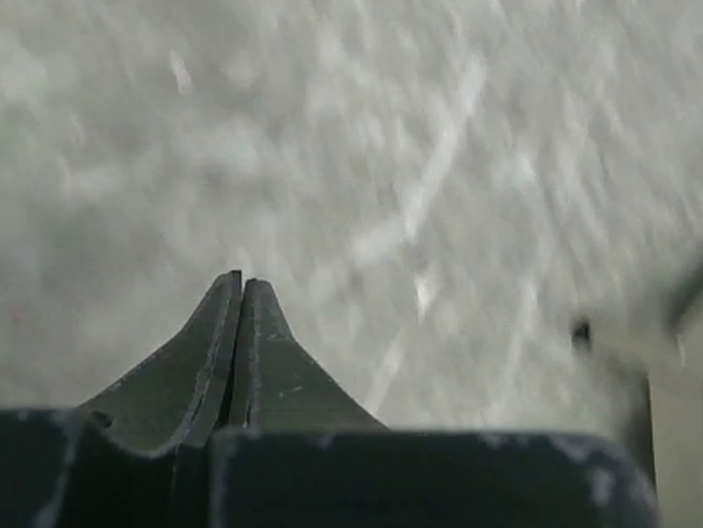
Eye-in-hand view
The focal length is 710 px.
Find the distance between the point at (547, 26) and the point at (588, 236).
1. 14 centimetres 2. 7 centimetres 3. 10 centimetres
1.
At what distance from the camera does the point at (547, 26) appear?
1. 19 centimetres 2. 85 centimetres 3. 40 centimetres
3.
distance from camera to the point at (649, 327)?
1. 53 centimetres 2. 102 centimetres 3. 196 centimetres
1.
What distance separates the point at (188, 346) from the camera?
1. 10 centimetres 2. 5 centimetres 3. 7 centimetres
1.
